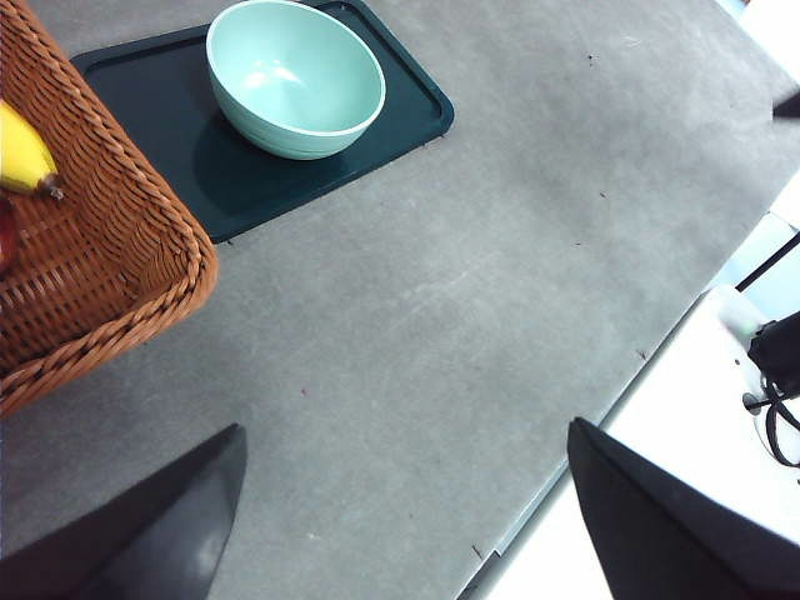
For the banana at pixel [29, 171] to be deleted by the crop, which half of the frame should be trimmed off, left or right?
left

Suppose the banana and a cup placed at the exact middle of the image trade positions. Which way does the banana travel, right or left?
right

